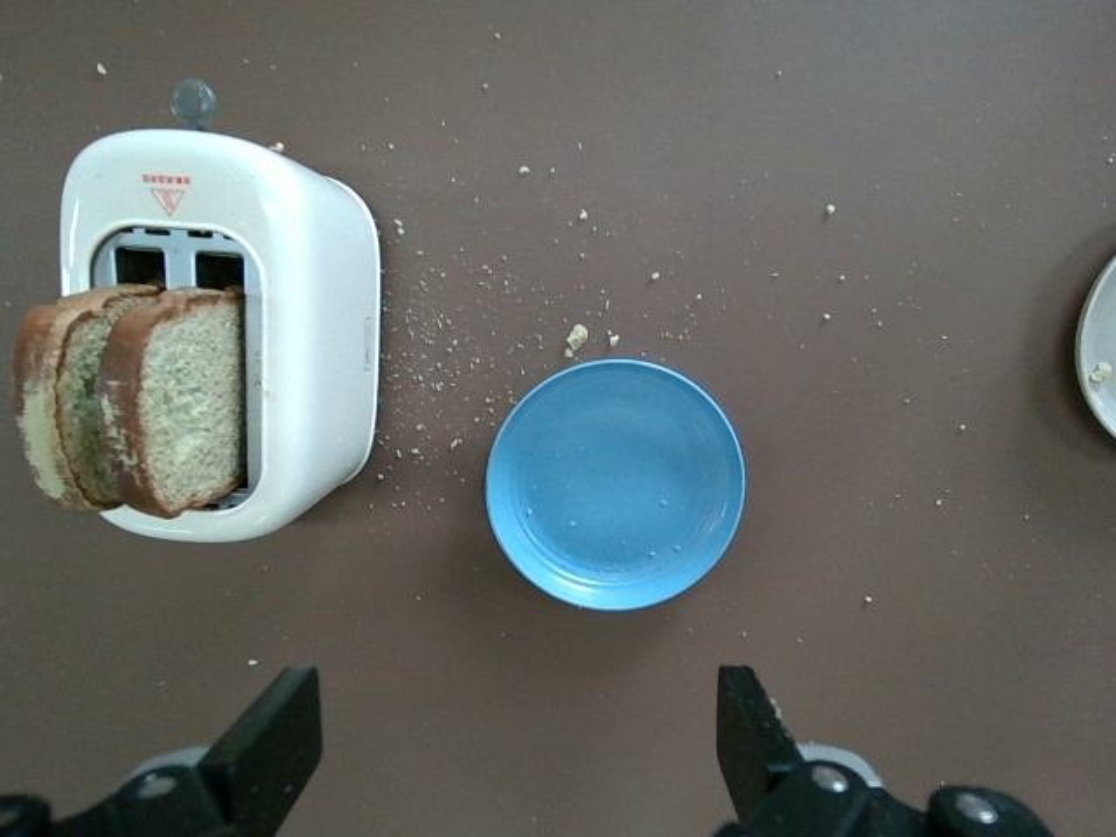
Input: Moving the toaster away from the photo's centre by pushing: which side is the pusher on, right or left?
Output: right
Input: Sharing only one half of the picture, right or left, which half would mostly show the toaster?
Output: left
